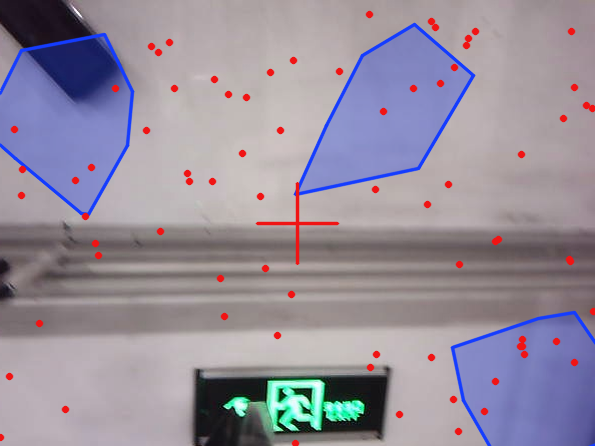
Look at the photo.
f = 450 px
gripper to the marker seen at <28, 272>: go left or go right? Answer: Left
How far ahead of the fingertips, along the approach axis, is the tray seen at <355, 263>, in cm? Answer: 34.0 centimetres
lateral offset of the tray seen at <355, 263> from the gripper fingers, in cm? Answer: 8.2 centimetres right
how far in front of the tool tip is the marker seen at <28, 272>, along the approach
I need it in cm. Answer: 23.5 centimetres
